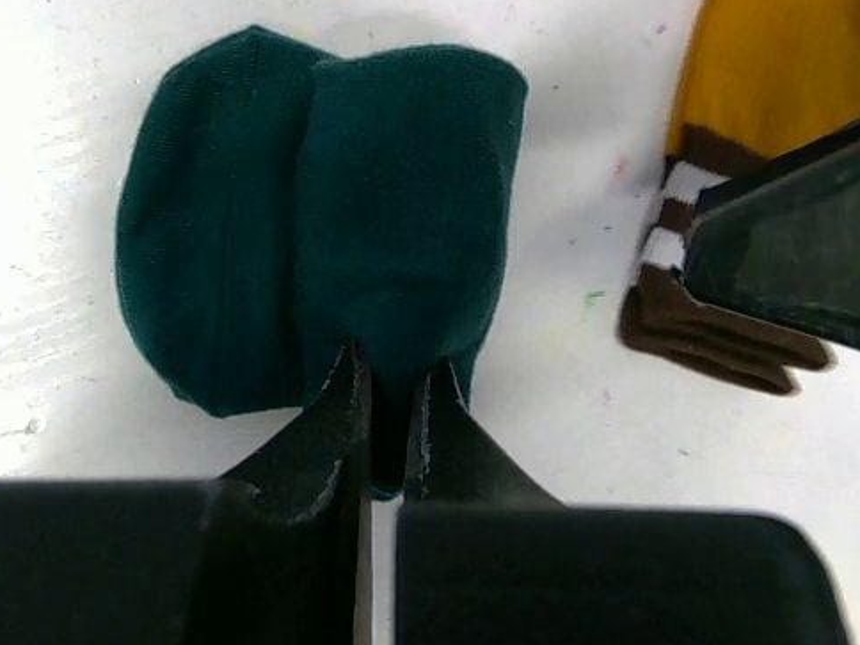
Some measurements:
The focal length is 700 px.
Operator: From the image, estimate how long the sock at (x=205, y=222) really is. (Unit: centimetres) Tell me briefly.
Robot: The estimate for the length of the sock at (x=205, y=222) is 8.0 cm.
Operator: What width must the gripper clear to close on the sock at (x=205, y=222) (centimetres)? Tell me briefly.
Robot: Side to side, the width of the sock at (x=205, y=222) is about 3.8 cm.
